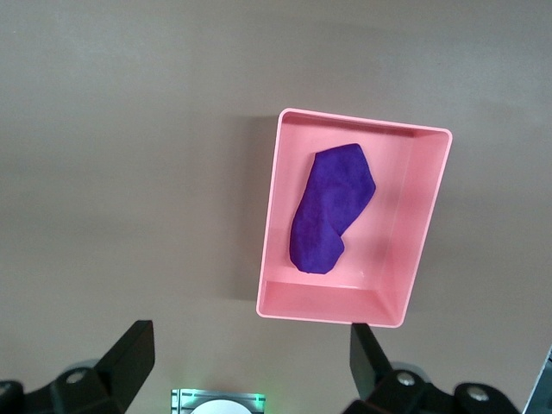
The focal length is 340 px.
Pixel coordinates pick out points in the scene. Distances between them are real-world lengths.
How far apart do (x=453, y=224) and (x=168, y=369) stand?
62.3 cm

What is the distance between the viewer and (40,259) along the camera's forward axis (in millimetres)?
596

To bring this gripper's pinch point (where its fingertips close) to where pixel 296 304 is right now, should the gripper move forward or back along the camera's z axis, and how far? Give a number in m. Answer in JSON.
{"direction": "forward", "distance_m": 0.402}

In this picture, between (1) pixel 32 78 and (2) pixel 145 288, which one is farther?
(2) pixel 145 288

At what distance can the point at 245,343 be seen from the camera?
663mm

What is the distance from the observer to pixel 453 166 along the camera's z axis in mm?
570

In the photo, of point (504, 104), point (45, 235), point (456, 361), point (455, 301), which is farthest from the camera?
point (456, 361)

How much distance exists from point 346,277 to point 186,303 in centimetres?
30.5

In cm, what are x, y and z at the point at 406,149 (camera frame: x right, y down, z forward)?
(21.6, -9.9, 55.8)

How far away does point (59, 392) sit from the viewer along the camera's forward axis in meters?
0.098

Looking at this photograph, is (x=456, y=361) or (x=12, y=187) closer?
(x=12, y=187)

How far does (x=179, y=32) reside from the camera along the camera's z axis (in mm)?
497

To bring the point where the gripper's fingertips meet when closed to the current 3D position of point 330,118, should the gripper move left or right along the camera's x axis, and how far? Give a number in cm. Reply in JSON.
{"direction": "right", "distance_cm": 8.7}

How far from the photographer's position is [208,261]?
1.996 feet

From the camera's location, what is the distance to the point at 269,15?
1.622 ft

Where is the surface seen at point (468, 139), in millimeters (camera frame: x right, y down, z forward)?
(320, -116, 557)

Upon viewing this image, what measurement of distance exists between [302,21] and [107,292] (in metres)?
0.578

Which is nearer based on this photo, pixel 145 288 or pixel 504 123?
pixel 504 123

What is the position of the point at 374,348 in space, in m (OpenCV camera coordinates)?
(0.036, 0.052, 0.124)

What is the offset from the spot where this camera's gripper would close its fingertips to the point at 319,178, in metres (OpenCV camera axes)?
(0.079, -0.109, 0.384)

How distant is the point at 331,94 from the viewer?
53.0 centimetres

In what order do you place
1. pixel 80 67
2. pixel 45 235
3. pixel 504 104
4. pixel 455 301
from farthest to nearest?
pixel 455 301 → pixel 45 235 → pixel 504 104 → pixel 80 67

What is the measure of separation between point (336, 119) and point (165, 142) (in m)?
0.277

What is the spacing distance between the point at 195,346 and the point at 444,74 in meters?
0.664

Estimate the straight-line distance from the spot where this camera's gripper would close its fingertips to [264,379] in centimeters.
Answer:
60.7

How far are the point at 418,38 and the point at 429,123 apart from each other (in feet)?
0.435

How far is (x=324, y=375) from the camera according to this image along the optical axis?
2.272 ft
